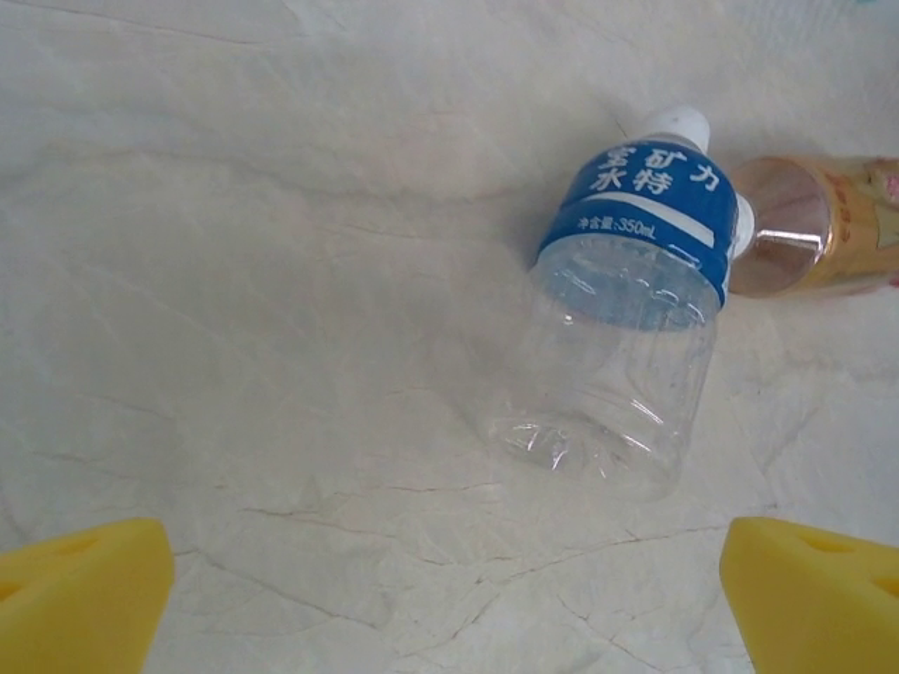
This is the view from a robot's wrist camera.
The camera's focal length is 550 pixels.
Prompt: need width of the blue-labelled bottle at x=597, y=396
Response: Approximately 64 mm.

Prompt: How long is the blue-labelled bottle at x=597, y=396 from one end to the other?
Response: Approximately 156 mm.

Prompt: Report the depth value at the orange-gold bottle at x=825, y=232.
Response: Approximately 227 mm.

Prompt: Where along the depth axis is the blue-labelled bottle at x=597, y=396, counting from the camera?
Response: Approximately 156 mm.

